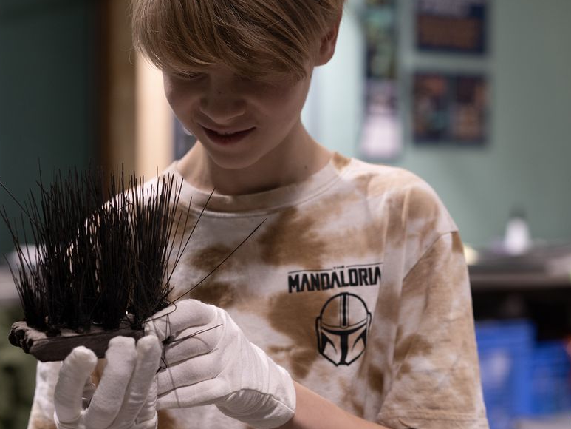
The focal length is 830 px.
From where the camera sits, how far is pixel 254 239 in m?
1.01

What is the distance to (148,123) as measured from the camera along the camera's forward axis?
300 centimetres

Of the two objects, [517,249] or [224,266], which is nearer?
[224,266]

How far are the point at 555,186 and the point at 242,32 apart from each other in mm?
3098

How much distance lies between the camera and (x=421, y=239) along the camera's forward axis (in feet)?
3.30

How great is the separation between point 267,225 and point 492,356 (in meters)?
2.05

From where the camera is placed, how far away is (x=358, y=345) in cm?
100

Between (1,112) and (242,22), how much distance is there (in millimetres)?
2678

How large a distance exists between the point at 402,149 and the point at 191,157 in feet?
7.77

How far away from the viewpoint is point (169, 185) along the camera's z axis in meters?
0.88

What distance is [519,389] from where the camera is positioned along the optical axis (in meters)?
2.93

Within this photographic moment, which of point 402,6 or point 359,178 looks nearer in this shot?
point 359,178

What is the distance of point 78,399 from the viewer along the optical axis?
28.7 inches

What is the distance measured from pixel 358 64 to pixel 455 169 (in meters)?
0.62

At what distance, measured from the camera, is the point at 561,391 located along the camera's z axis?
10.0ft

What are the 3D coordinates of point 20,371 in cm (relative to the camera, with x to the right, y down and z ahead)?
(-58, 34, 182)

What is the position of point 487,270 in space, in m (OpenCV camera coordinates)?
(0.70, 0.19, 2.88)

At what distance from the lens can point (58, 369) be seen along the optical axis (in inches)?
38.3

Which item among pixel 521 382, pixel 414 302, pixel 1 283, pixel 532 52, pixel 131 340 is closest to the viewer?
pixel 131 340

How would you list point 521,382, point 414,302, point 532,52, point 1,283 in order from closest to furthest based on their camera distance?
point 414,302 < point 1,283 < point 521,382 < point 532,52

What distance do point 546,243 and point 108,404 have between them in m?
3.15

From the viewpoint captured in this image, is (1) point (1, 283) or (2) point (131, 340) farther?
(1) point (1, 283)

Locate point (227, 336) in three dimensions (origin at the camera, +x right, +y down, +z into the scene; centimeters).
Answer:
(-6, 12, 80)
